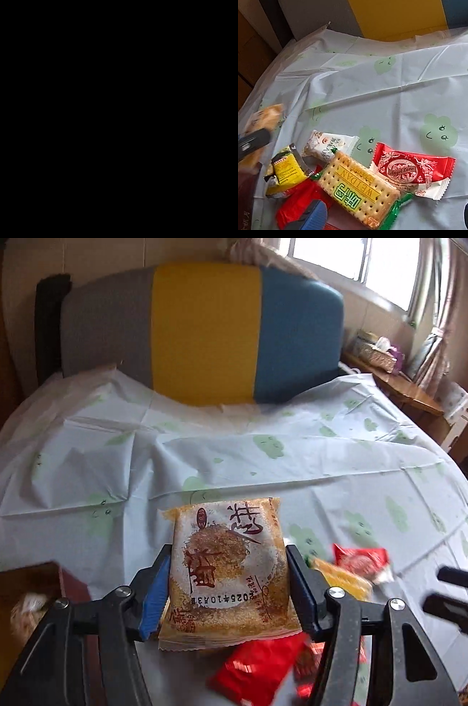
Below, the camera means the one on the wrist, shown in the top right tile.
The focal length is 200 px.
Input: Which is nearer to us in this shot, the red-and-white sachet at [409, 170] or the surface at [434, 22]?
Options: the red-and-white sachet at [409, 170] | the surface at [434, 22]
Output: the red-and-white sachet at [409, 170]
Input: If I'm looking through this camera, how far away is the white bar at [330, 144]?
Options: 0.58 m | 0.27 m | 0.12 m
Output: 0.27 m
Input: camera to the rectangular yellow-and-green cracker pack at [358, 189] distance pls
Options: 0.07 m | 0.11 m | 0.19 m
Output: 0.19 m
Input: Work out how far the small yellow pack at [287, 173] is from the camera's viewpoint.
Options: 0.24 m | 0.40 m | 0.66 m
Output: 0.24 m
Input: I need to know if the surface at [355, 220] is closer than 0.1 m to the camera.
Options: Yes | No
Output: No
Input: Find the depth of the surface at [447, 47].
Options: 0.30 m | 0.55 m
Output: 0.30 m
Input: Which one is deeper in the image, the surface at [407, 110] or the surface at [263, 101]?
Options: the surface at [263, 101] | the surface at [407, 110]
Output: the surface at [263, 101]
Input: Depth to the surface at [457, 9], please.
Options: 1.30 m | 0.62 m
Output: 0.62 m
